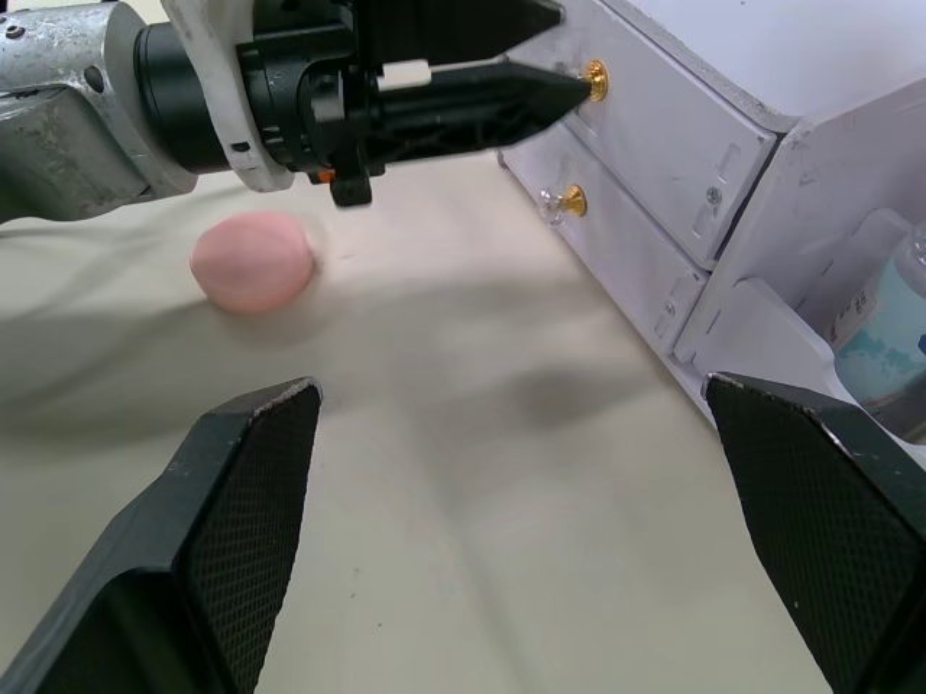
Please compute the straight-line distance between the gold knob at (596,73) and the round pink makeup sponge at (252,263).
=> Between the gold knob at (596,73) and the round pink makeup sponge at (252,263), the distance is 16.7 centimeters.
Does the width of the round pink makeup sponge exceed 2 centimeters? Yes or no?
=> yes
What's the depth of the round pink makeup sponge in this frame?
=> The round pink makeup sponge has a depth from the camera of 25.9 centimeters.
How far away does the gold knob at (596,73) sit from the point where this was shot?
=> The camera sees the gold knob at (596,73) at a depth of 18.5 centimeters.
